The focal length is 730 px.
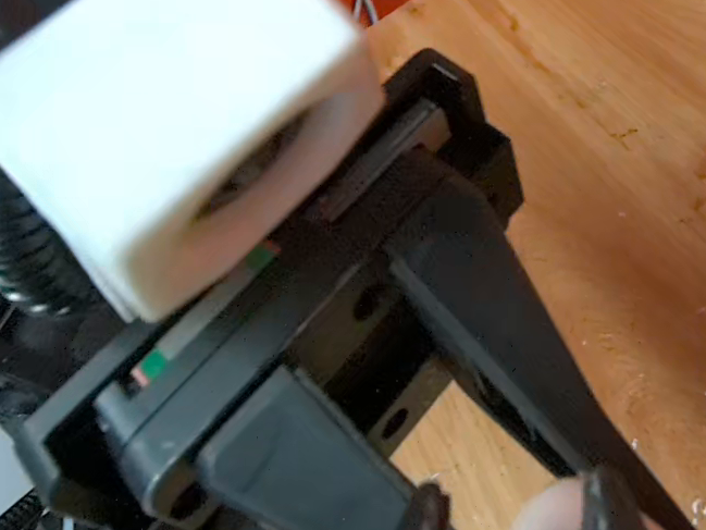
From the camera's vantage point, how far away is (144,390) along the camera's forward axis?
14.5cm

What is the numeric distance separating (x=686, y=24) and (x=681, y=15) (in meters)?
0.011

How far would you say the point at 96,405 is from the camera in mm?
148

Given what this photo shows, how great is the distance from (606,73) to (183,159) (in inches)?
18.33

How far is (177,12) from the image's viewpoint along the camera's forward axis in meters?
0.073

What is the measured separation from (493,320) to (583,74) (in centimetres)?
40.0

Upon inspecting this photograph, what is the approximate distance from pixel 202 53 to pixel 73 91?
1.1cm

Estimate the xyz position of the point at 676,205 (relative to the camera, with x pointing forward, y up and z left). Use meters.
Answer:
(0.399, 0.031, -0.187)

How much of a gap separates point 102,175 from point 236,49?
16 mm

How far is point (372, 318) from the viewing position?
0.159 metres

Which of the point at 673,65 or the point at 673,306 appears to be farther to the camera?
the point at 673,65

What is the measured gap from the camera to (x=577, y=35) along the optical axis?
1.693 ft

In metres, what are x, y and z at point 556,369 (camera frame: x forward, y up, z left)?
(0.135, -0.017, -0.037)

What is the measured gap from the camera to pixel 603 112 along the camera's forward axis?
46.4 cm

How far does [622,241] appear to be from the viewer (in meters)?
0.405

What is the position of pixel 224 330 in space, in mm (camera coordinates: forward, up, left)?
(146, -9, 21)

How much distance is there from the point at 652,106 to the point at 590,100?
4.5cm

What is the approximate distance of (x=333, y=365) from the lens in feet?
0.520

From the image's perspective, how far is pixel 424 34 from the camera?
1.985 ft
